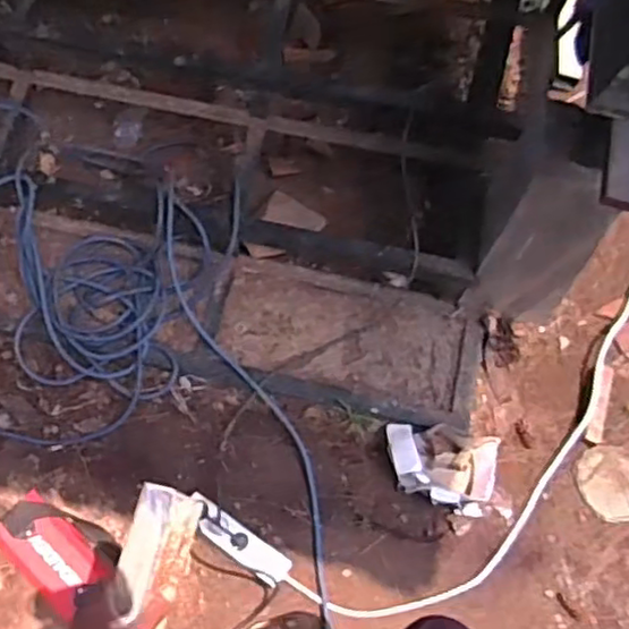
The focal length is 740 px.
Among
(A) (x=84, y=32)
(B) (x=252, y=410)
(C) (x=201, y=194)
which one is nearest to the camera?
(B) (x=252, y=410)

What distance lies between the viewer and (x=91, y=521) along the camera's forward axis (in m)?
1.394

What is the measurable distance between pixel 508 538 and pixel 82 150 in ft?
4.038

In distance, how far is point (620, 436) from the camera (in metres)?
1.511

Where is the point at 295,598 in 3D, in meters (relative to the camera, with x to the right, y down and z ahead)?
(-0.037, 0.539, 1.363)

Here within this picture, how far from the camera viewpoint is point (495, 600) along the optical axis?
1.358m

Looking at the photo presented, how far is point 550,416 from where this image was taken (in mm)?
1515

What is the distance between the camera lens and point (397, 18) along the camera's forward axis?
176.3 centimetres

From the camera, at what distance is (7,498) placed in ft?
4.570

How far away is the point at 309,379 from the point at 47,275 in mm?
582

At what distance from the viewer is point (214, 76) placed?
156.4 cm

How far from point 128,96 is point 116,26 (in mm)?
393

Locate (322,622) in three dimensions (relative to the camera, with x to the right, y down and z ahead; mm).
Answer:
(14, 579, 1353)

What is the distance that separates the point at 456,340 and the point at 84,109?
0.995 metres

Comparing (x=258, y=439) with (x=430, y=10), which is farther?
(x=430, y=10)

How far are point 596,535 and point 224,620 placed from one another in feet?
2.339

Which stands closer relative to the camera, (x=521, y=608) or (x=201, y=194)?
(x=521, y=608)

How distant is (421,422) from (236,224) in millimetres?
539

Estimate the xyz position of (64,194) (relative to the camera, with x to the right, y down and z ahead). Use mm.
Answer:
(-553, -263, 1600)

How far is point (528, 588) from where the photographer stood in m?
1.380

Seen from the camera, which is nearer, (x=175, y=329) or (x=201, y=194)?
(x=175, y=329)

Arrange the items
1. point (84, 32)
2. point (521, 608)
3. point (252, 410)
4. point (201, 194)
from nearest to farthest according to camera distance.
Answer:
point (521, 608) → point (252, 410) → point (201, 194) → point (84, 32)

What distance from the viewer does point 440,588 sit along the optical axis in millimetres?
1385
